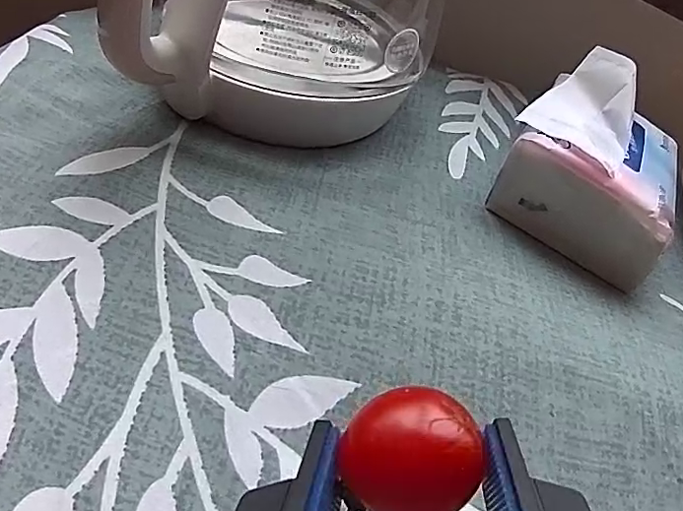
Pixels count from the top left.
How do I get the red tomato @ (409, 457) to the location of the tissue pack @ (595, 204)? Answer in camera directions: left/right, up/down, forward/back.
right: 8.9 centimeters; up: 7.0 centimeters; forward: 17.5 centimeters
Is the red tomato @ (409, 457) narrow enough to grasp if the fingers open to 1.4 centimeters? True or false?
false
